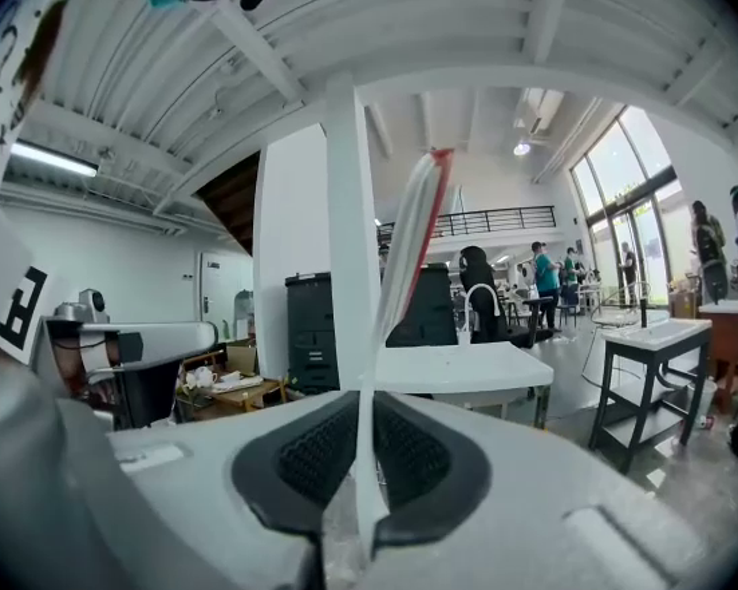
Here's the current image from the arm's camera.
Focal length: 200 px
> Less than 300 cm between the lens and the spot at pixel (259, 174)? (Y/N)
Y
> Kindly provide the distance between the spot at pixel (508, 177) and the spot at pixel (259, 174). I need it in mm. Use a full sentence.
The segment joining the spot at pixel (508, 177) and the spot at pixel (259, 174) has a length of 7245 mm.
